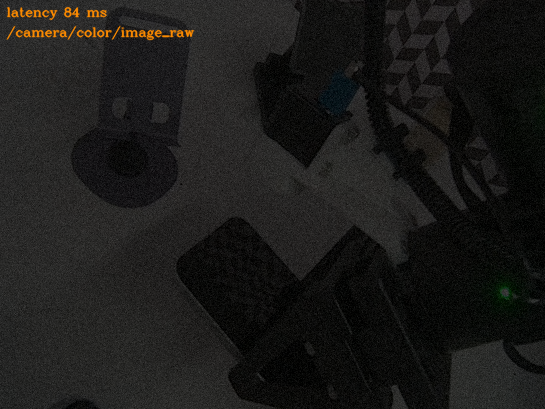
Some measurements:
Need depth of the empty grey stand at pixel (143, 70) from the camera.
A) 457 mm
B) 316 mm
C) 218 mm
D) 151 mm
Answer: B
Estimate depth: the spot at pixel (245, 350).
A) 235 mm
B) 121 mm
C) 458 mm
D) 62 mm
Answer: A
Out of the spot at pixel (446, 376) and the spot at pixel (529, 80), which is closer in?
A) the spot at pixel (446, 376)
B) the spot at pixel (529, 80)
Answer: B
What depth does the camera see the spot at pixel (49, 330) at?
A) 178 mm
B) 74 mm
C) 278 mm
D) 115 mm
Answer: C
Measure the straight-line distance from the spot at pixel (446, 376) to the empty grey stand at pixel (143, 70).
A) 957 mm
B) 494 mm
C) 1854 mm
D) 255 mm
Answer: D
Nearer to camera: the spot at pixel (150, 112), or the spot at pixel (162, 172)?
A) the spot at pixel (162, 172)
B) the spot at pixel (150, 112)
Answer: B
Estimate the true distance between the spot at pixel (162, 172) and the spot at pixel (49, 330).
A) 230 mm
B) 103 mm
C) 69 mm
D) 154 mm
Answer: D
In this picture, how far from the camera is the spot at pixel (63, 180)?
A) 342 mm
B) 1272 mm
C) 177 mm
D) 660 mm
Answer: A
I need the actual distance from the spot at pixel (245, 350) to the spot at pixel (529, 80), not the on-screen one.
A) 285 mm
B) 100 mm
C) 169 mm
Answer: C
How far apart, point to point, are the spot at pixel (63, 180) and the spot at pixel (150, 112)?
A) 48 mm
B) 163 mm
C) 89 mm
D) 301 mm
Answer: C
